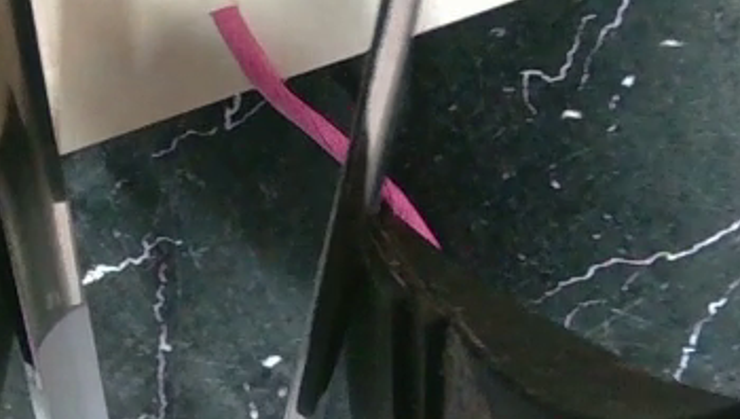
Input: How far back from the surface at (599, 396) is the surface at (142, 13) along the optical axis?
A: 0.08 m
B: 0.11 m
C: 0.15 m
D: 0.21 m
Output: A: 0.08 m
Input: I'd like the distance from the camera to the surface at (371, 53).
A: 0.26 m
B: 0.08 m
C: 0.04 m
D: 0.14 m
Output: D: 0.14 m
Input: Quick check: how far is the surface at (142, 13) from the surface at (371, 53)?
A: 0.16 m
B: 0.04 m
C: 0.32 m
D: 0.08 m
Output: B: 0.04 m
